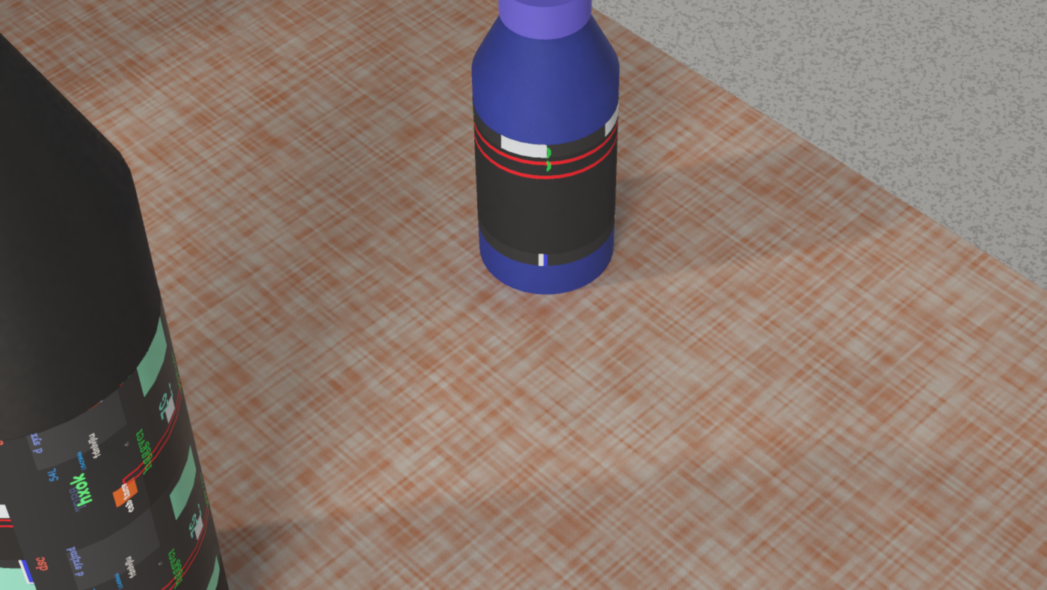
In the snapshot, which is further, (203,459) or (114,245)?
(203,459)

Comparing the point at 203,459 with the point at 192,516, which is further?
the point at 203,459

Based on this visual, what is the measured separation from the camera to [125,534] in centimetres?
47.5

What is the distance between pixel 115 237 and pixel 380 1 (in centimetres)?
37.2

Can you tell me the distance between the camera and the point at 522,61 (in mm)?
596

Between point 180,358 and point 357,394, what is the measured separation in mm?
65

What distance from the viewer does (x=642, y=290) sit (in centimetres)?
66.4

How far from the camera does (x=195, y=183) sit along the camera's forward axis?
2.311 ft

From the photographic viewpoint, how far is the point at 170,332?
0.654m

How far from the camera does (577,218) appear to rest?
638 mm

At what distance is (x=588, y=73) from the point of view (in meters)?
0.600

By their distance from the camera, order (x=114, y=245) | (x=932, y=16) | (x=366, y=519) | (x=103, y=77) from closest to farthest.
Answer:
(x=114, y=245), (x=366, y=519), (x=103, y=77), (x=932, y=16)

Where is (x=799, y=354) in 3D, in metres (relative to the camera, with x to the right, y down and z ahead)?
(0.095, 0.021, 0.643)

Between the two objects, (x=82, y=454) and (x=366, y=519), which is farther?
(x=366, y=519)

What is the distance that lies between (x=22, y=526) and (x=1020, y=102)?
1738 mm

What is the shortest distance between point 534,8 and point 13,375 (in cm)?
22.8

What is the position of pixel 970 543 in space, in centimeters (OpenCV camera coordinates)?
(14.1, 7.8, 58.9)

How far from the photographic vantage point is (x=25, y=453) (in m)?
0.437

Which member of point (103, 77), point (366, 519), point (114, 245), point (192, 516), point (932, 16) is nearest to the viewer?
point (114, 245)

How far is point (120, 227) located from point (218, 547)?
0.145 m

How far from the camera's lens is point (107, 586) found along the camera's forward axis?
484 mm

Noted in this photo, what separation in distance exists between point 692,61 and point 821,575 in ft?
5.100

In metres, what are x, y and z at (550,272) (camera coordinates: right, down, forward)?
(0.009, -0.008, 0.655)
